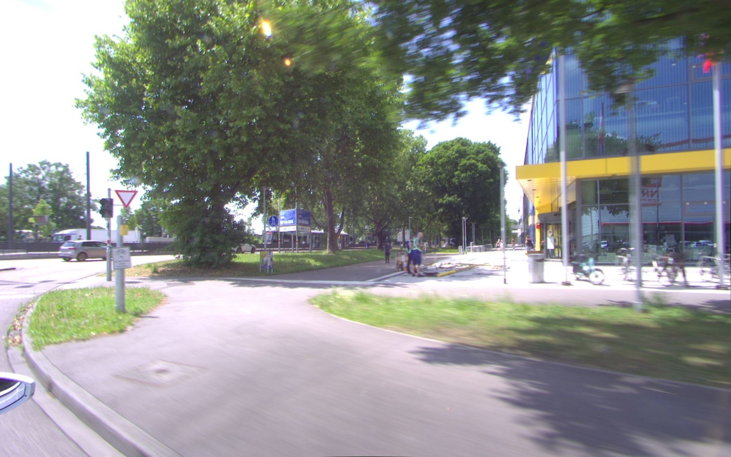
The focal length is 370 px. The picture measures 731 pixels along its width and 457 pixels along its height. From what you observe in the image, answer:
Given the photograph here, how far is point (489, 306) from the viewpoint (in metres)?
8.43

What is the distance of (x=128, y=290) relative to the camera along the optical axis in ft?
37.1

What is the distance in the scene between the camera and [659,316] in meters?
6.70

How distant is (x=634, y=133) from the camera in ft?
25.2

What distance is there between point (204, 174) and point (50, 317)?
13166 mm

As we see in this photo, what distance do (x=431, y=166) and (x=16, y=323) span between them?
59.1m

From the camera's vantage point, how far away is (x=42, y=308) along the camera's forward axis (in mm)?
7721

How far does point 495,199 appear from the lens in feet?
190

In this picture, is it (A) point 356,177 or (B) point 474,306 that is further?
(A) point 356,177

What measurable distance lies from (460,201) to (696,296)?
45.7 metres

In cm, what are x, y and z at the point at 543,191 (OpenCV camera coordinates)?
(1148, -273, 2413)

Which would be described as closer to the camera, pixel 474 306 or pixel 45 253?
pixel 474 306

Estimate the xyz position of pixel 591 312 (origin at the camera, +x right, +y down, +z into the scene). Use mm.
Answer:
(4536, 1497, 7528)

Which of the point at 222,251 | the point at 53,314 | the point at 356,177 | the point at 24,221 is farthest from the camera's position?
the point at 24,221

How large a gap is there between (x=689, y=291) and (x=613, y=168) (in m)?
8.93

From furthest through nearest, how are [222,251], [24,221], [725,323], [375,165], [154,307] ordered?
[24,221] → [375,165] → [222,251] → [154,307] → [725,323]

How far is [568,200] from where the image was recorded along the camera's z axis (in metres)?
12.4

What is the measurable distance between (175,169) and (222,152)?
300 cm

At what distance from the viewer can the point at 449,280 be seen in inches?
580

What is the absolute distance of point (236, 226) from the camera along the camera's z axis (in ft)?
67.1

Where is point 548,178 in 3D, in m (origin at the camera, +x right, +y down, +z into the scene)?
(9.37, -2.82, 19.16)

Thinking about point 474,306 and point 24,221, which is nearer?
point 474,306

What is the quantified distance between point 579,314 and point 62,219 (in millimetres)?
84422
